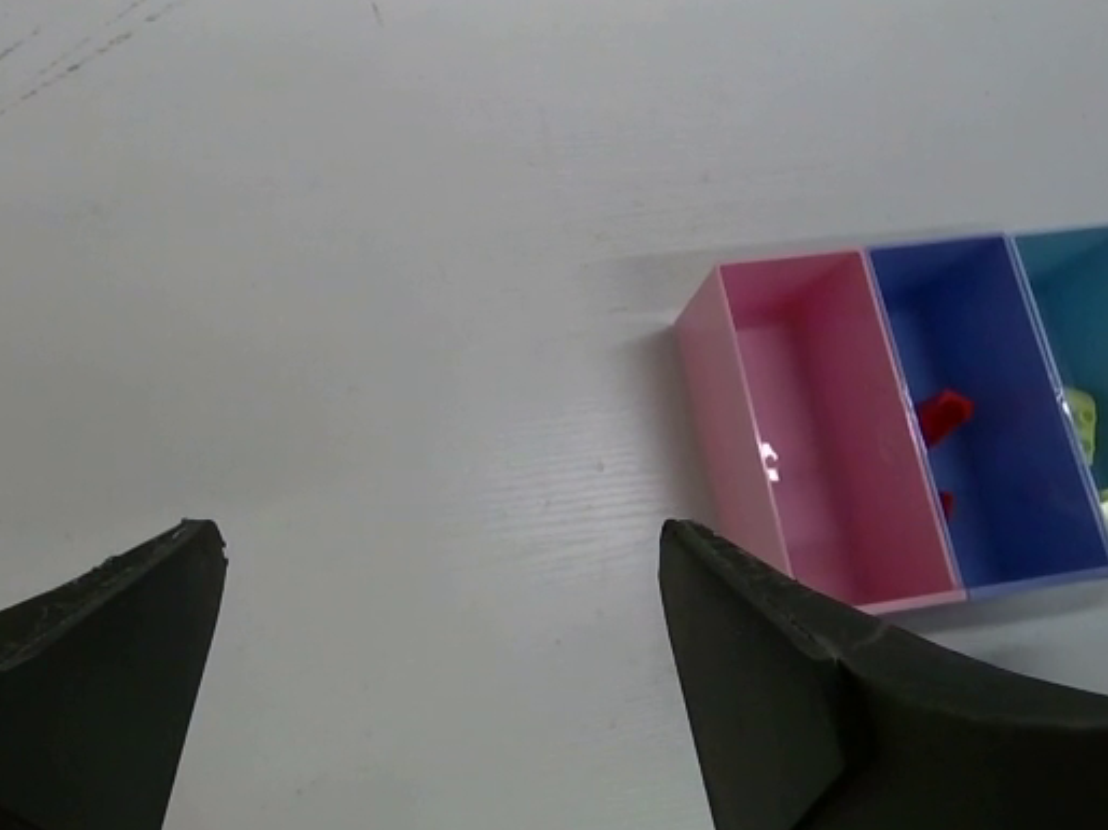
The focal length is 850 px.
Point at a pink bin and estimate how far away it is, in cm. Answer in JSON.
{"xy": [809, 434], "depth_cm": 44.2}
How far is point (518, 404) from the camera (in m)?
0.440
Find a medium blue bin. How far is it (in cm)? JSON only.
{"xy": [966, 333], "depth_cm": 43.3}
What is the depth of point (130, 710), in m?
0.111
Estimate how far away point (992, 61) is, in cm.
51.6
